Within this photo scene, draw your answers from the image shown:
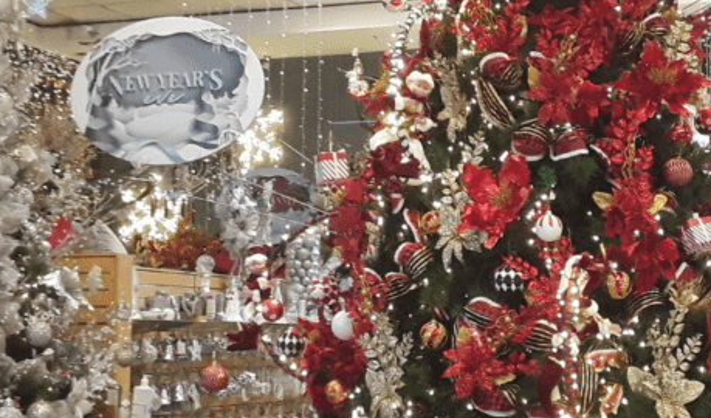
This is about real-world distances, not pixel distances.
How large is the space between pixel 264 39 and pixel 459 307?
8830 mm

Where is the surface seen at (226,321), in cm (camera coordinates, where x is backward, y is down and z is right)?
(-620, 54, -61)

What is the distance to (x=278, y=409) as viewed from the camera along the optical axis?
6591mm

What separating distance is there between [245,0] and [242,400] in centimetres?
549

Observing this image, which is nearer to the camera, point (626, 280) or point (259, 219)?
point (626, 280)

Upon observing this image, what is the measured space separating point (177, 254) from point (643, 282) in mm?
3761

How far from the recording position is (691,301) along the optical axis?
3.10 meters

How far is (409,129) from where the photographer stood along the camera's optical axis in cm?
341

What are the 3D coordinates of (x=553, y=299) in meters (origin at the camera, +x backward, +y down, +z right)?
(-3.02, 0.22, 0.48)

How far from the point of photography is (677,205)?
3.19m

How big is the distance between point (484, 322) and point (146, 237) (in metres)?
3.97

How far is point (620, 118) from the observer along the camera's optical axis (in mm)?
3157

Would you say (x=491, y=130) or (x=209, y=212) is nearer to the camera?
(x=491, y=130)

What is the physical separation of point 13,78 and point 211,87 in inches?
34.1

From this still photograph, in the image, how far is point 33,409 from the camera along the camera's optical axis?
445 cm

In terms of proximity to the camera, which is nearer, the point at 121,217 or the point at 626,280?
the point at 626,280

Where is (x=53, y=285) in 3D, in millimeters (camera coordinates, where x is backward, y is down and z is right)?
(-4816, 278, -1107)

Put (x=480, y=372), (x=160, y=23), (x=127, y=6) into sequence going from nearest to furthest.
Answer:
(x=480, y=372) < (x=160, y=23) < (x=127, y=6)

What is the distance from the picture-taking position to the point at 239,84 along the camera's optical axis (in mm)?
5351

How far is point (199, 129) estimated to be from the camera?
209 inches

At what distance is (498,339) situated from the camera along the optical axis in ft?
10.2

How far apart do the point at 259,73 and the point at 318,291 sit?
1781 mm

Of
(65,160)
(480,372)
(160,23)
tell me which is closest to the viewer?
(480,372)
